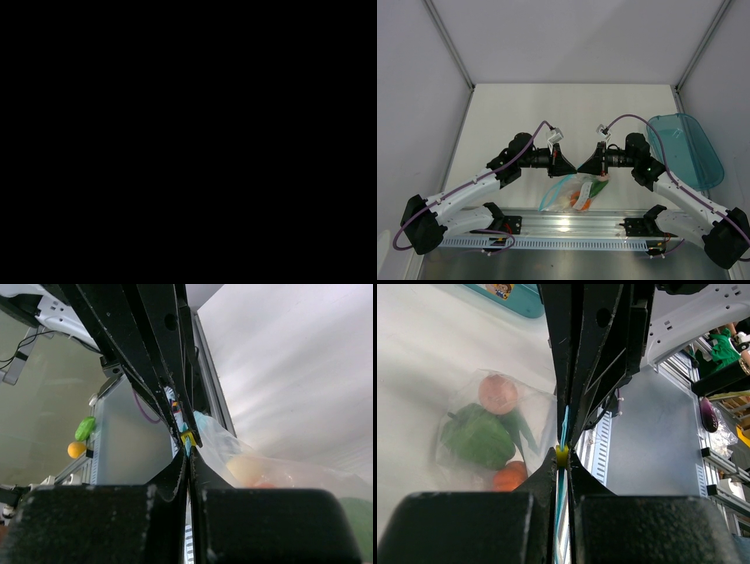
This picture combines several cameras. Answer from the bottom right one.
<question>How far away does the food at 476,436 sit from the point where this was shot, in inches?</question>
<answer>Maybe 13.5 in.</answer>
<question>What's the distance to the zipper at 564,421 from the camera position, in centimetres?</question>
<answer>About 14.8 cm from the camera.</answer>
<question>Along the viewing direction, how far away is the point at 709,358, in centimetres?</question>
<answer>I'd estimate 119.9 cm.</answer>
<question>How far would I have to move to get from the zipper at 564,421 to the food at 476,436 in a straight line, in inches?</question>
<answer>Approximately 9.4 in.</answer>
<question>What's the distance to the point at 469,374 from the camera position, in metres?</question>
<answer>Its depth is about 0.383 m.</answer>
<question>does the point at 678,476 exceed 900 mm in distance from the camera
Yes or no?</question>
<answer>No</answer>
